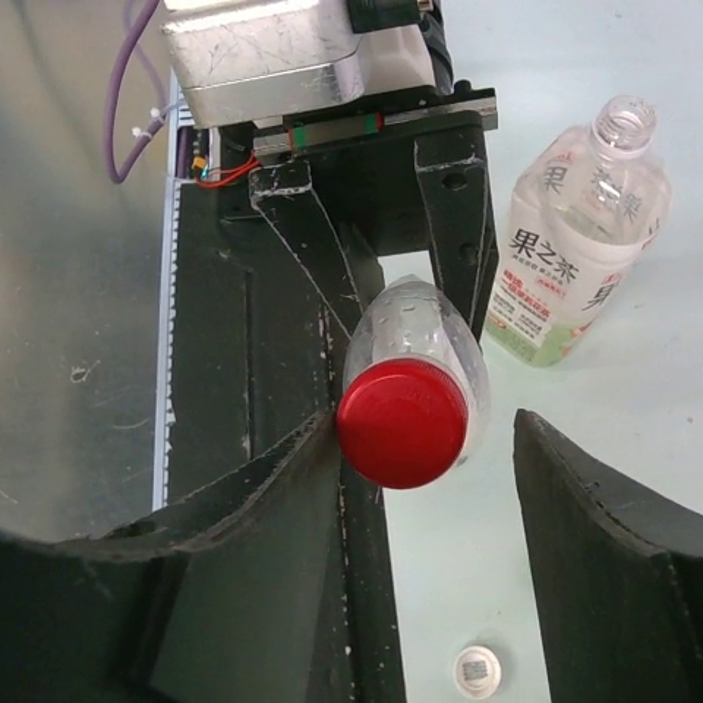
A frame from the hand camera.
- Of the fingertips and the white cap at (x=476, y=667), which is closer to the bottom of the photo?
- The white cap at (x=476, y=667) is closer to the bottom edge than the fingertips.
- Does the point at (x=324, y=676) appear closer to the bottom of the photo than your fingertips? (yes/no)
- Yes.
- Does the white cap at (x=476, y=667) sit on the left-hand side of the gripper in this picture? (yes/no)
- no
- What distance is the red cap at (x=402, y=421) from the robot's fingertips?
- 1.4 cm from the fingertips.
